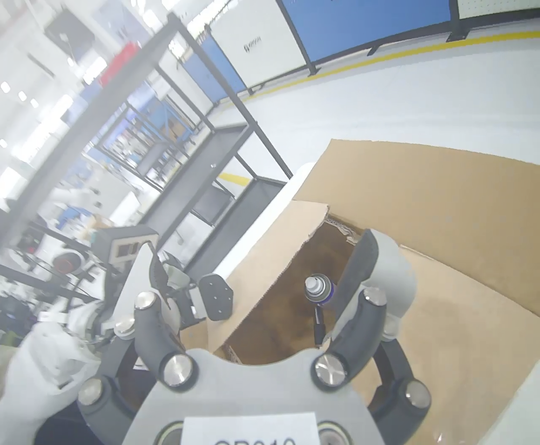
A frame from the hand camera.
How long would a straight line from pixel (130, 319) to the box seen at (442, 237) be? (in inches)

9.8 inches

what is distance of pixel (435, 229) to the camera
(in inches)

7.5 inches

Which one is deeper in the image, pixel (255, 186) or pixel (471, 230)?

Pixel (255, 186)

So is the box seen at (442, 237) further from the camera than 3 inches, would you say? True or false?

True

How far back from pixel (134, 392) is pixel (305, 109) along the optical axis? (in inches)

79.3 inches

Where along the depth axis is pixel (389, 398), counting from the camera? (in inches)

2.5 inches

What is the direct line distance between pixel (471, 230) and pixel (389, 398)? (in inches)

7.5 inches

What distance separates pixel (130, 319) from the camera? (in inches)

3.1 inches

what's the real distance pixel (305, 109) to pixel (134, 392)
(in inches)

95.1 inches

